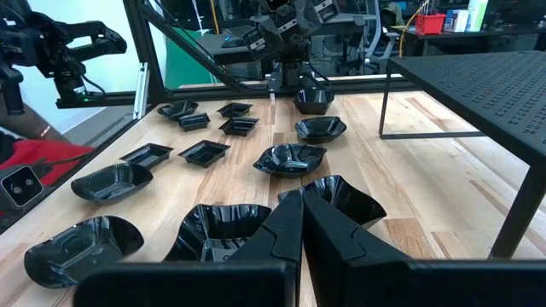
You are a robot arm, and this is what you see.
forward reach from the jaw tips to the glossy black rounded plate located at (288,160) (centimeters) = 27.9
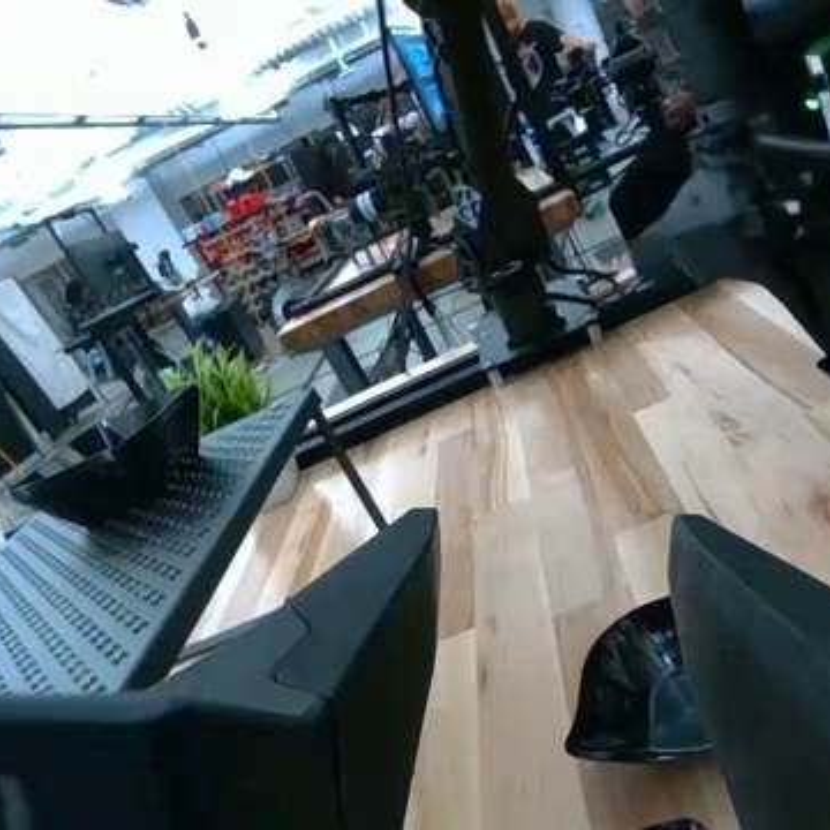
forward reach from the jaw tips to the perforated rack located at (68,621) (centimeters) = 17.8
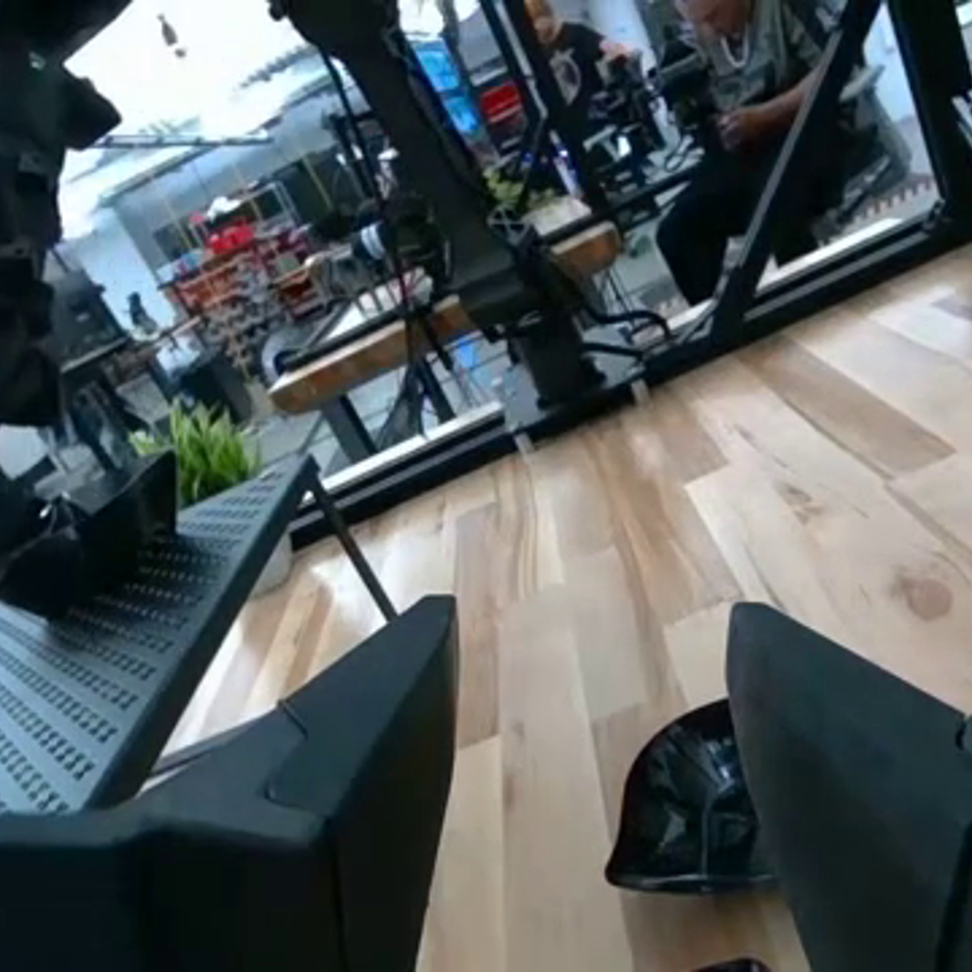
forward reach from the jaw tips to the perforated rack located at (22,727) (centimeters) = 17.7
